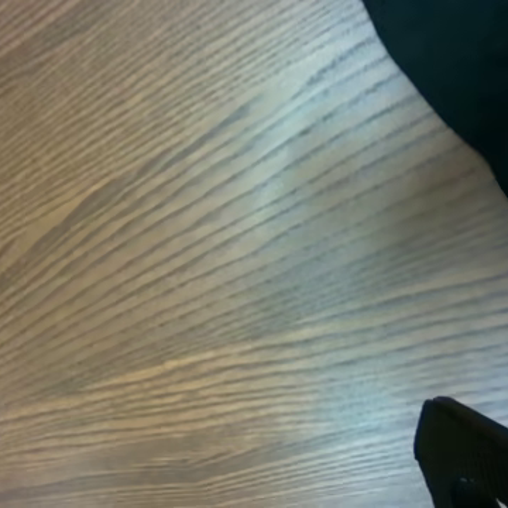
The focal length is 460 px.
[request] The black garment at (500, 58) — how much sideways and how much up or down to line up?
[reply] right by 11.4 centimetres, then up by 6.6 centimetres
